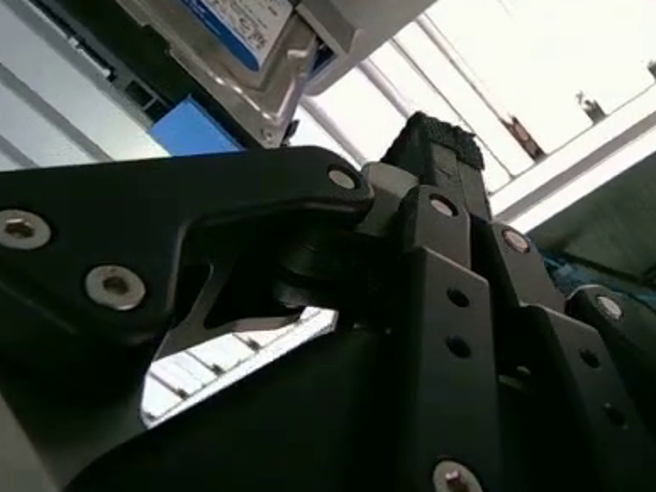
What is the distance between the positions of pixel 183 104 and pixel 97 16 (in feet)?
0.116

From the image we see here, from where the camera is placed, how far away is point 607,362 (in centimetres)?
9.4

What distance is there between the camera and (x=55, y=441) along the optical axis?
69mm

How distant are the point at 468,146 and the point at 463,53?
0.209 m

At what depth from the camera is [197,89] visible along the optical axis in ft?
0.690

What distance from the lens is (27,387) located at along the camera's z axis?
0.240 feet

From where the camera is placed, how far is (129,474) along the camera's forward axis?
6.2 cm

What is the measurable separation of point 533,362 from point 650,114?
314 mm

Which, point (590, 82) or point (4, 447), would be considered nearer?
point (4, 447)

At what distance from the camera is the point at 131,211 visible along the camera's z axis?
0.085 meters

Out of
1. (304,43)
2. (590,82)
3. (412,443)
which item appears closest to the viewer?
(412,443)

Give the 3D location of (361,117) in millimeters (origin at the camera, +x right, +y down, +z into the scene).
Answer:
(20, -73, 379)

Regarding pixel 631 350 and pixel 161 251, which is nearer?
pixel 161 251

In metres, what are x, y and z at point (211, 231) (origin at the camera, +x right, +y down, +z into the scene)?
(-0.016, -0.002, 0.092)

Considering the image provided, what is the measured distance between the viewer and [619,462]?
0.245 ft

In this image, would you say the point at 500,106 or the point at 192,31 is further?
the point at 500,106

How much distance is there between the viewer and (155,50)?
20.5cm

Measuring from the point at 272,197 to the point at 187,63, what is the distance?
0.125m

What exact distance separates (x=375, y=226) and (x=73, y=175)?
48mm

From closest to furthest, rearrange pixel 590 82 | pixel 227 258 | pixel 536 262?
pixel 227 258 → pixel 536 262 → pixel 590 82

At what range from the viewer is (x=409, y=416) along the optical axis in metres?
0.070

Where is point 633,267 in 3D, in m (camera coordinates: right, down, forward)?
(0.661, 0.047, 1.410)

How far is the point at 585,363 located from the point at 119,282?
61mm
